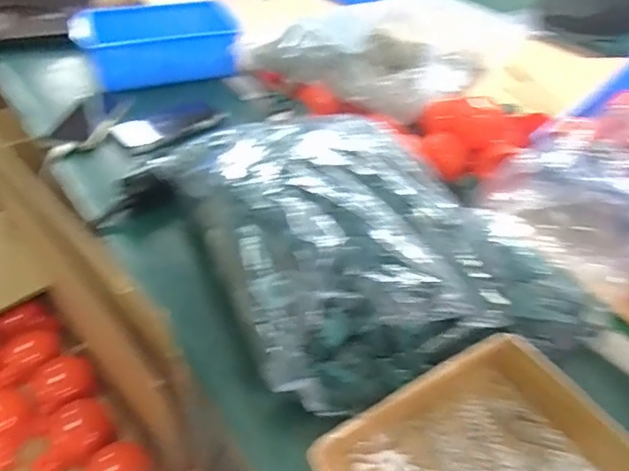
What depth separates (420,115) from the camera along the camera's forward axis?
64.6 cm

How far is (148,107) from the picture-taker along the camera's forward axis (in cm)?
79.6

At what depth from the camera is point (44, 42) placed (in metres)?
0.936

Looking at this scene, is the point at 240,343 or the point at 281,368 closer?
the point at 281,368

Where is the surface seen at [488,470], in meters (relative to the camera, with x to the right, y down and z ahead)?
(0.116, 0.157, 0.346)

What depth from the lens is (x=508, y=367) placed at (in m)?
0.403

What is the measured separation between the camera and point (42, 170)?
2.158 feet

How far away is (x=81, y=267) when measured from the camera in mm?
369

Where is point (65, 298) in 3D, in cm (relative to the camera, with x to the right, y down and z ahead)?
(-28.4, 7.2, 58.9)

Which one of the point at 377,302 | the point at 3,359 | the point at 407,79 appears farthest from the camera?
the point at 407,79

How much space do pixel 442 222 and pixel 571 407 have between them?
185mm

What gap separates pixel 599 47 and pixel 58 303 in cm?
108.0

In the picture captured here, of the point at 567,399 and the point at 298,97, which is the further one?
the point at 298,97

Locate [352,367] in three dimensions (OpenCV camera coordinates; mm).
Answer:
(31, 106, 415)

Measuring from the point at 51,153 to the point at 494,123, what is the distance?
1.836 feet

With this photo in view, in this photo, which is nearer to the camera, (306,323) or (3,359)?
(306,323)

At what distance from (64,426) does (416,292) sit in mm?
380

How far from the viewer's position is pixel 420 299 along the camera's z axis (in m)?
0.425

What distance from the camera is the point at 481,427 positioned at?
0.362m

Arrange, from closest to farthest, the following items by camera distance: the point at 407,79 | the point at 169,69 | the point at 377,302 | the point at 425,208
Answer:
the point at 377,302, the point at 425,208, the point at 407,79, the point at 169,69

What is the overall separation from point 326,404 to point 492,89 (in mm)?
693

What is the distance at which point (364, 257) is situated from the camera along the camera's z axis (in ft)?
1.400

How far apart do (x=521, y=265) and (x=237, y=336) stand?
0.269 metres
